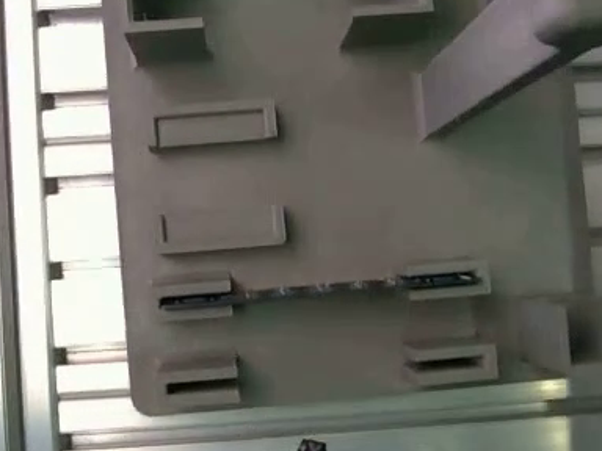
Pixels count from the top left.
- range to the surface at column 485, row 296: 29.3 cm
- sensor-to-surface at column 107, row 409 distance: 27.9 cm
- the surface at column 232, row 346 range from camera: 28.0 cm
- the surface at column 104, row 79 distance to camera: 28.6 cm
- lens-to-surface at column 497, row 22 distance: 20.4 cm
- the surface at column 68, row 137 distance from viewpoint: 28.5 cm
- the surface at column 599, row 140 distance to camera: 31.1 cm
